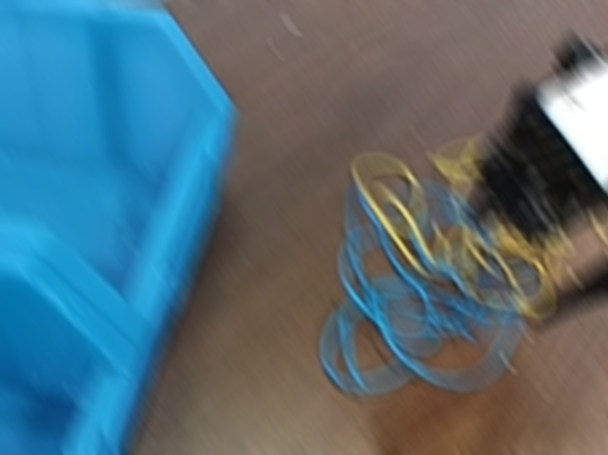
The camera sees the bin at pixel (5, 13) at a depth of 33.6 cm.
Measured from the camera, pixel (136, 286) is 30.0 cm away.
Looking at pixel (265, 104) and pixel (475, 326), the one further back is pixel (265, 104).
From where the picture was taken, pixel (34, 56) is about 35.5 cm away.
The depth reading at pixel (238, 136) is 43.9 cm.
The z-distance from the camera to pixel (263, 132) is 44.2 cm.
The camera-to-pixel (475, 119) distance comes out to 47.2 cm.
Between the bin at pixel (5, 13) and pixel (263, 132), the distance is 17.5 cm.
